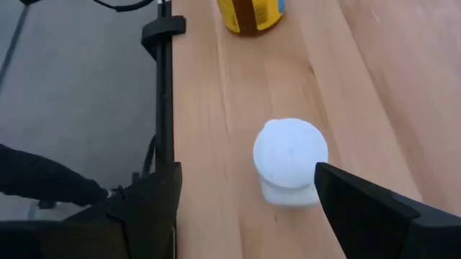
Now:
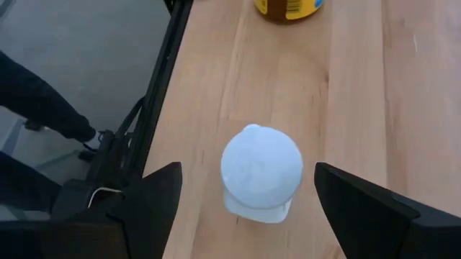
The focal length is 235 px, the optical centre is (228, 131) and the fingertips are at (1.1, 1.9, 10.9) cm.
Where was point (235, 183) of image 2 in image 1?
[273, 172]
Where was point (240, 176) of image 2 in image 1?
[276, 166]
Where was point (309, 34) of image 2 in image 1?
[282, 37]
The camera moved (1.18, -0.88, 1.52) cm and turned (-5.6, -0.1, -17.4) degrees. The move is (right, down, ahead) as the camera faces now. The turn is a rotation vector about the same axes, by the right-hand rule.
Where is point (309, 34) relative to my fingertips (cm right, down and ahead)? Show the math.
In image 1: (282, 37)
Lens distortion: small
Without the rotation = (282, 37) rotated by (5.6, 0.1, 17.4) degrees = (315, 31)
Shift in x = 315 - 309 = 6 px, too small to triangulate
Depth ~ 23.1 cm
Right of the camera ~ 8.1 cm
Down from the camera ~ -9.6 cm
Offset = (right, down, depth) - fingertips = (8.1, -9.6, 23.1) - (1.1, 1.9, 10.9) = (7.0, -11.5, 12.2) cm
Would closing now pinch that exact spot? no
